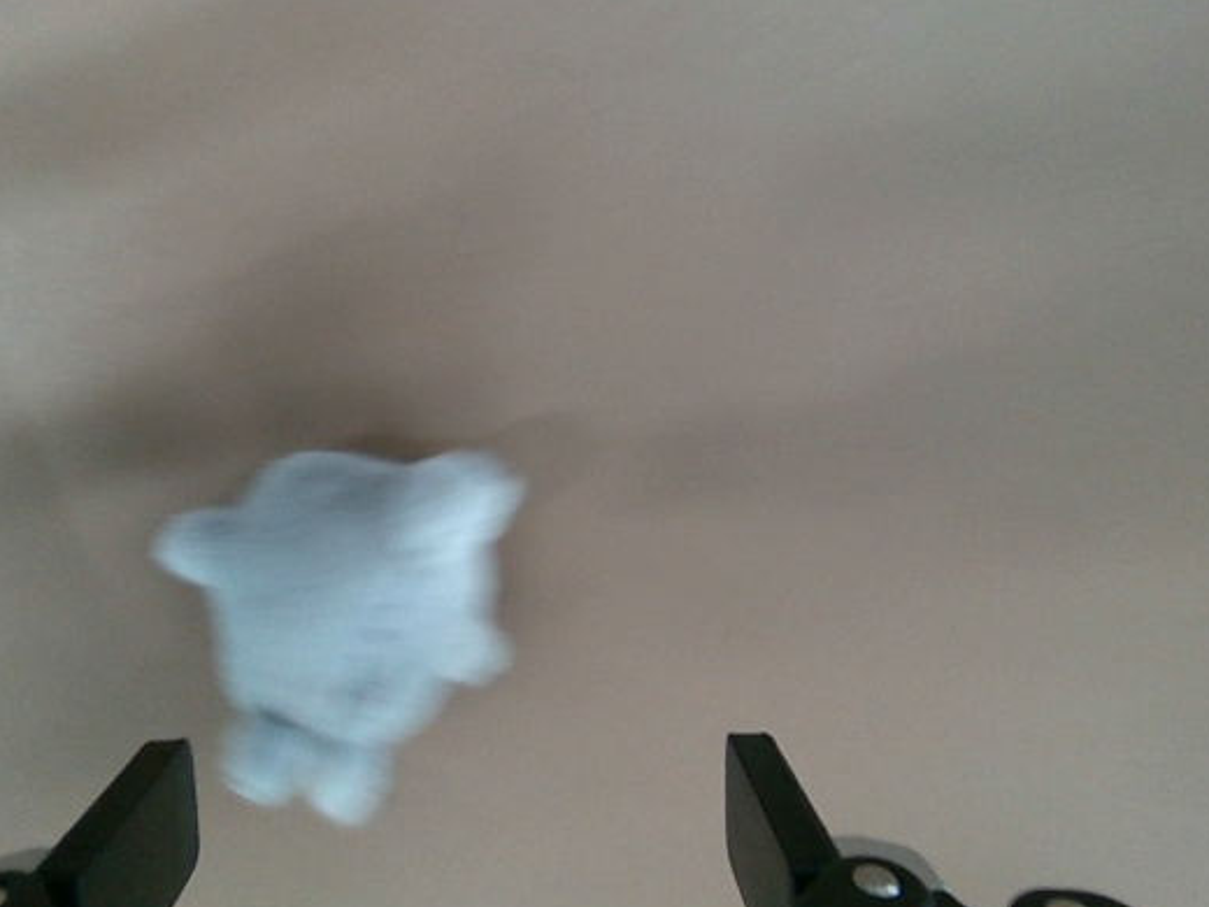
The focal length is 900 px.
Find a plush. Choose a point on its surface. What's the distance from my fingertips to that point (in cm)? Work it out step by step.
Where the fingertips would meet: at (462, 752), depth ≈ 16.4 cm
Plush: at (347, 577), depth ≈ 27.8 cm
Forward = object depth − fingertip depth = 27.8 − 16.4 = 11.4 cm
Right of the fingertips ≈ -4.3 cm
Down from the fingertips ≈ -1.2 cm
Straight-line distance = √(forward² + right² + down²) = √(11.4² + (-4.3)² + (-1.2)²) = 12.2 cm
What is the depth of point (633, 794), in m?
0.360
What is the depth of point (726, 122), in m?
0.295
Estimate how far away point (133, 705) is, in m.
0.354
